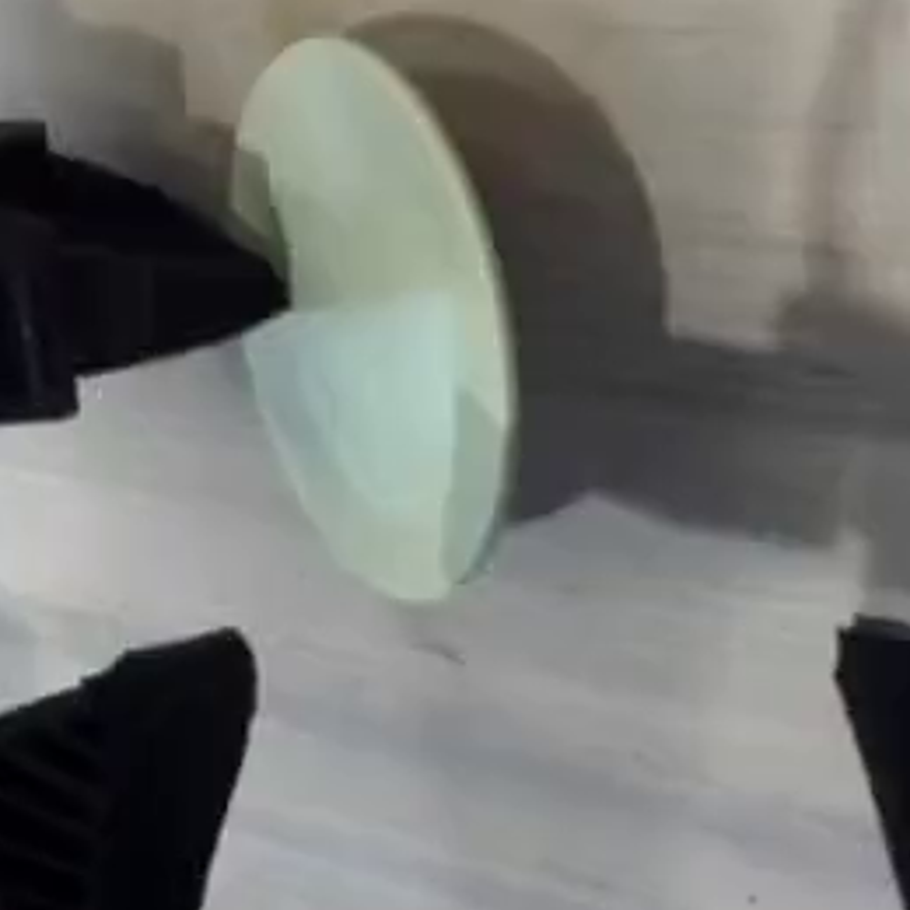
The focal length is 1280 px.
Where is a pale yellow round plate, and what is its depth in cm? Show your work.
Location: (386, 362)
Edges: (359, 47), (396, 595)
Size in pixels = √((396 − 359)² + (595 − 47)²) = 549 px
Actual size ≈ 11.2 cm
Depth = focal length × actual size / size in pixels = 1280 × 11.2 / 549 = 26.1 cm
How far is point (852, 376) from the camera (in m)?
0.254
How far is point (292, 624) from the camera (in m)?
0.354
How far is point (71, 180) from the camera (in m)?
0.295
